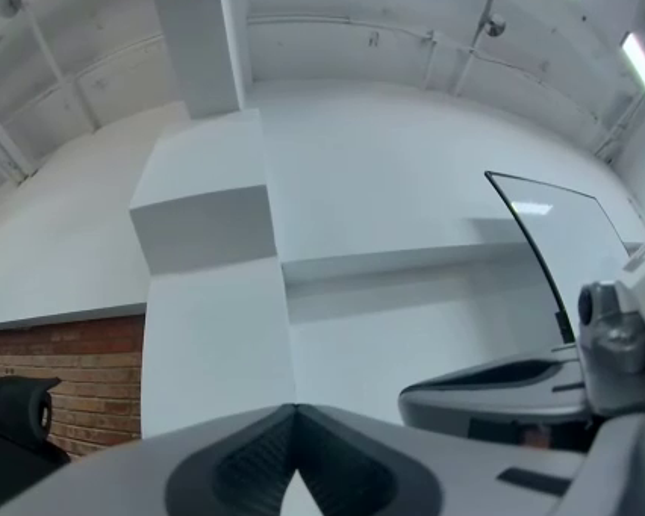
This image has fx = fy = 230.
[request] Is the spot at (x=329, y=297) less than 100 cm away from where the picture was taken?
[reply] yes
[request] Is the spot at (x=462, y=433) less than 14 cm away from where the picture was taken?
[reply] yes
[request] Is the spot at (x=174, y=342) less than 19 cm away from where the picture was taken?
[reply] no
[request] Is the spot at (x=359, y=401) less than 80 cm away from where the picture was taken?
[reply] yes
